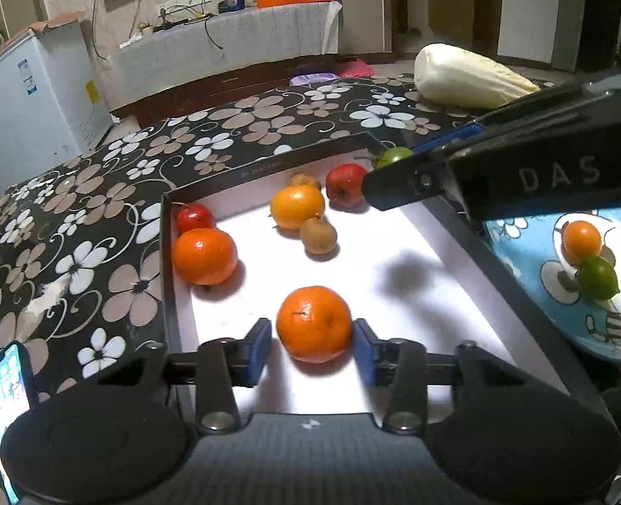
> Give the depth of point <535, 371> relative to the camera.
13.1 cm
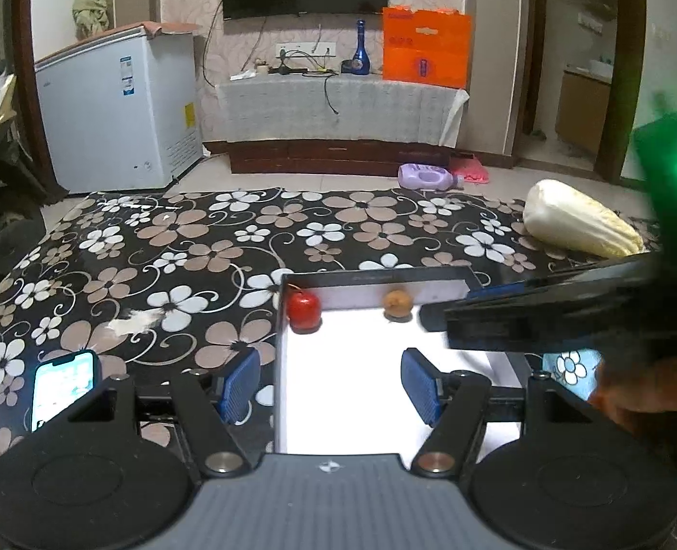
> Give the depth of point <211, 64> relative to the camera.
180.5 cm
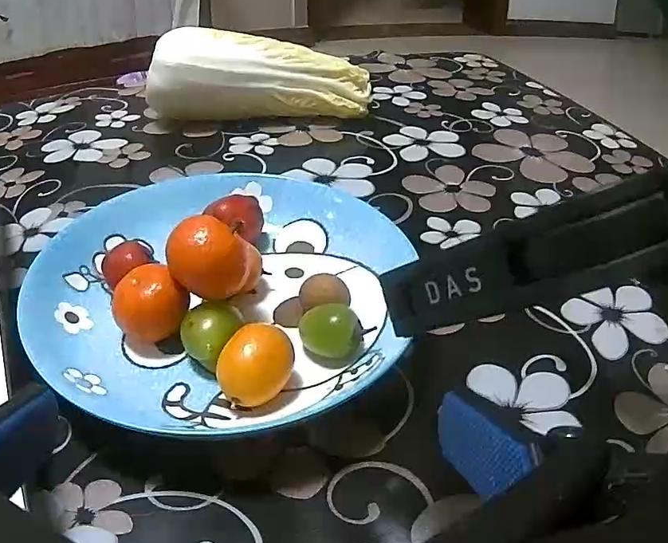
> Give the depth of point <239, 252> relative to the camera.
27.6 cm
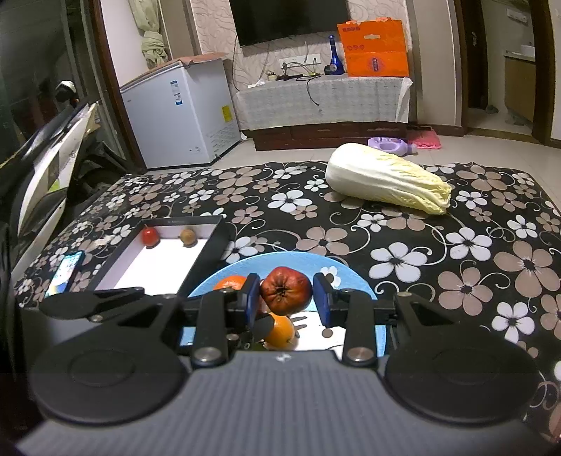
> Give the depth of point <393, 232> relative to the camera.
33.9 cm
